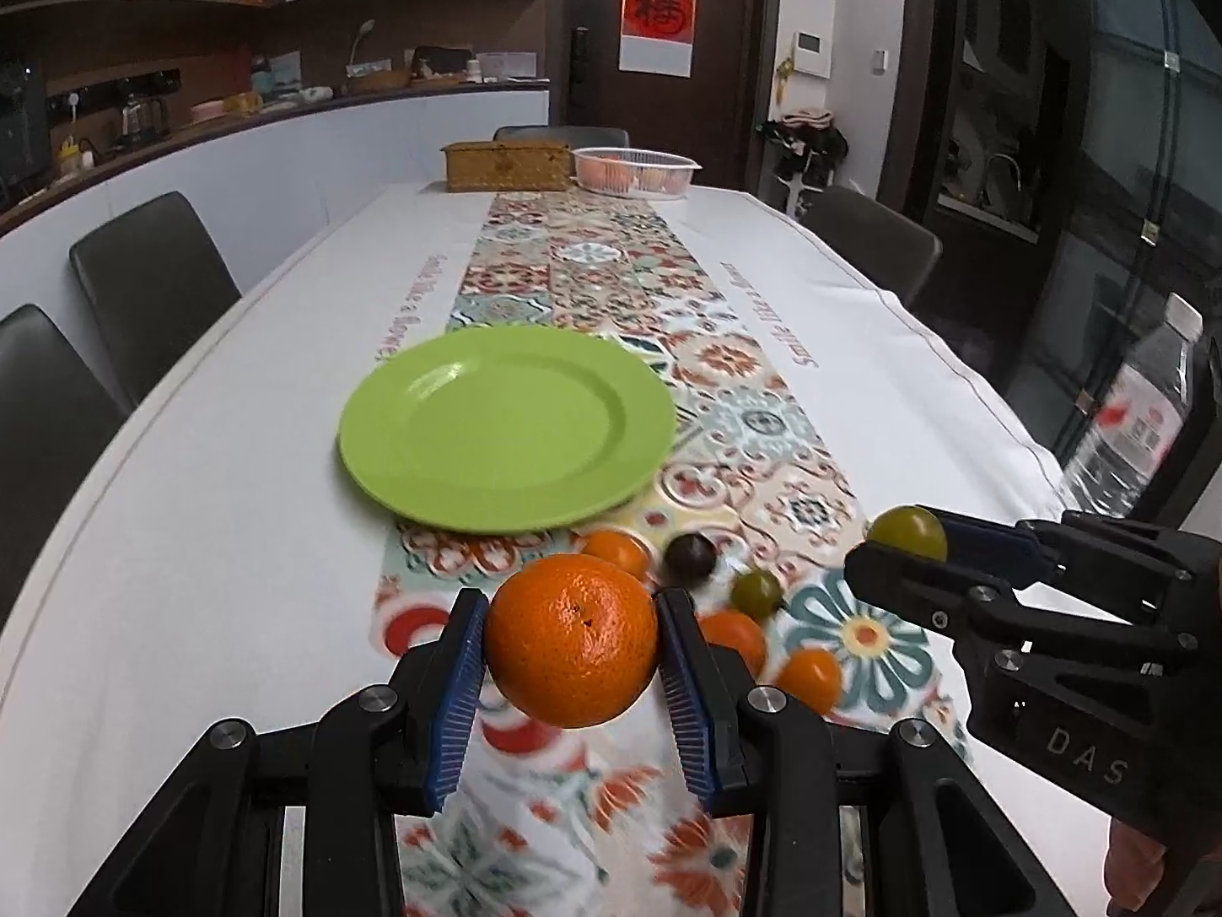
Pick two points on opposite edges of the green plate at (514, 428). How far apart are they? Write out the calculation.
Real span ≈ 21.5 cm
Edges: (339, 429), (674, 429)
Span in the image = 674 - 339 = 335 px
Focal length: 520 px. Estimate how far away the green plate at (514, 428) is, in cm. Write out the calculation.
Distance from the camera = focal length · real span / span in the image = 520 · 21.5 / 335 = 33.4 cm
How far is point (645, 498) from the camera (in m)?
0.305
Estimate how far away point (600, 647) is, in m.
0.099
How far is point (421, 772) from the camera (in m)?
0.063
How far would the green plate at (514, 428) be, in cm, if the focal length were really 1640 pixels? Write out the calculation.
Distance from the camera = focal length · real span / span in the image = 1640 · 21.5 / 335 = 105.3 cm
